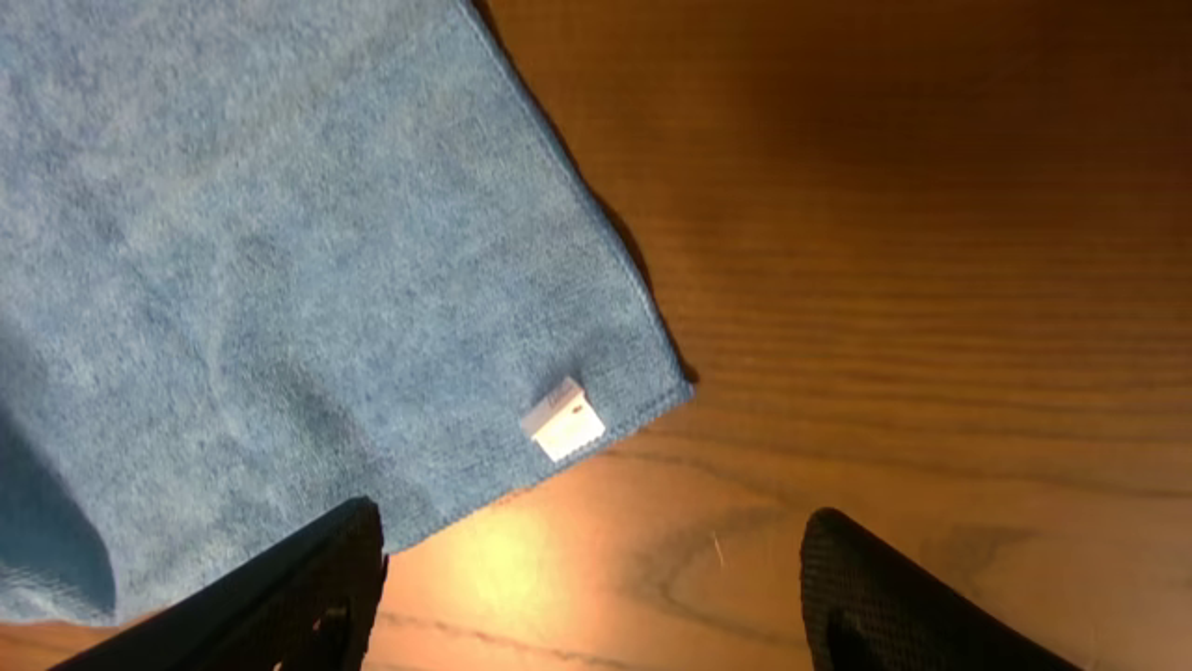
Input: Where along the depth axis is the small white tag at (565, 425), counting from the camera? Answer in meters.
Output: 0.202 m
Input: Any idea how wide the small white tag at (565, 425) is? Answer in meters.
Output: 0.023 m
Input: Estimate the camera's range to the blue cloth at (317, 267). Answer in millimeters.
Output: 203 mm
